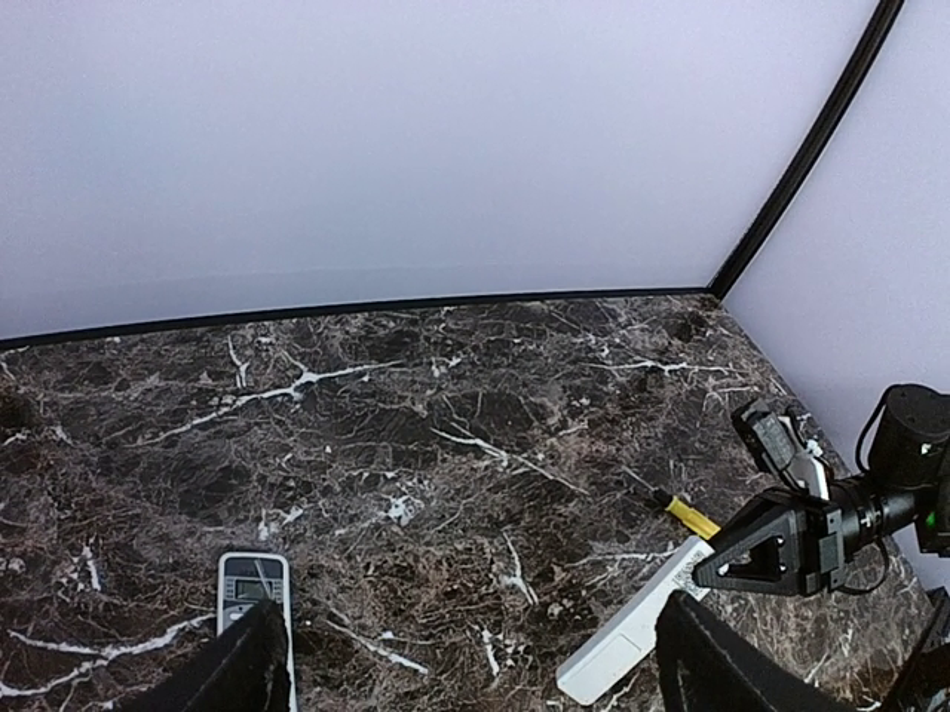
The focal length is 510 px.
Operator: How far away from the fingertips is the white remote at pixel <625, 641>, in millimeters?
Robot: 287
